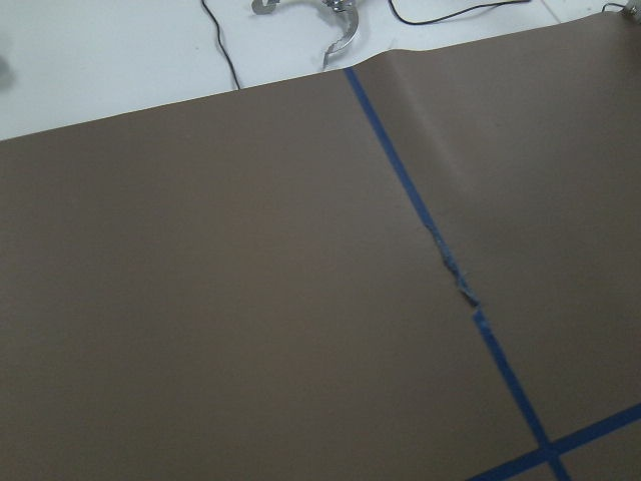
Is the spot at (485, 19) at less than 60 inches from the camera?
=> yes
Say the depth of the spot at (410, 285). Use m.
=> 0.407 meters
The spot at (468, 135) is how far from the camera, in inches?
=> 18.7 inches
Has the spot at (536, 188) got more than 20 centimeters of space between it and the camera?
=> yes
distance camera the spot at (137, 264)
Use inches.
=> 16.0 inches
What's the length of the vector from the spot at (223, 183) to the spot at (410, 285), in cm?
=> 19.7 centimeters
